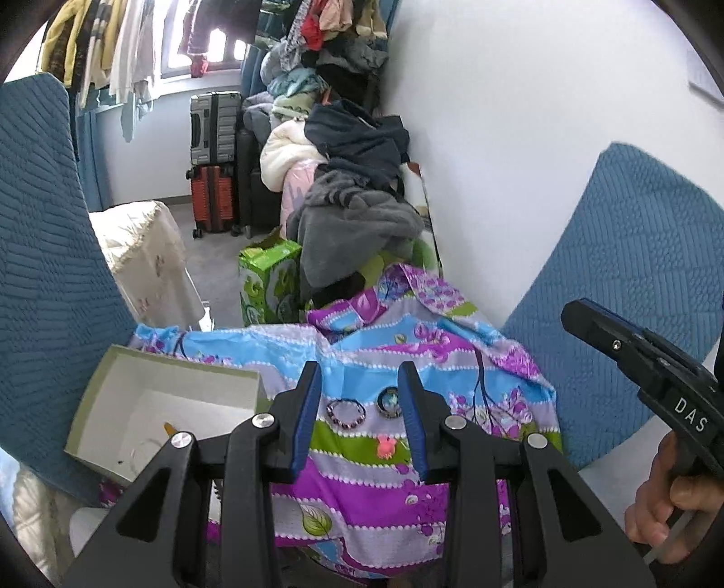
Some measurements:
Farther one, the spot at pixel (467,265) or the spot at pixel (373,338)? Tell me briefly.
It's the spot at pixel (467,265).
Find the distance between the spot at pixel (287,314) and the spot at pixel (414,371). I need it in cm. Tell me briefly.
Best guess: 89.0 centimetres.
Could you estimate how far the spot at pixel (414,371) is from the camera, in cm? Tell me briefly.
I'd estimate 10.9 centimetres.
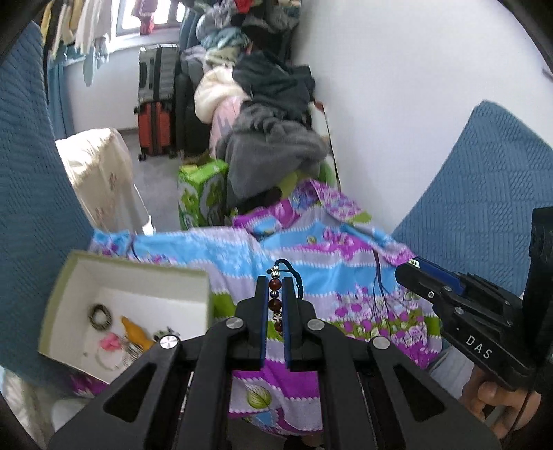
Farther one, the spot at pixel (119,246) or the spot at pixel (370,233)? Tell me briefly.
It's the spot at pixel (370,233).
Find the distance between the spot at pixel (357,207) and the spot at pixel (309,247). I need it in cm. Tell me briefly.
Best guess: 26.2 centimetres.
Could you estimate how far the spot at pixel (190,275) is from the camera, in cm? Tell me briefly.
I'd estimate 25.9 centimetres.
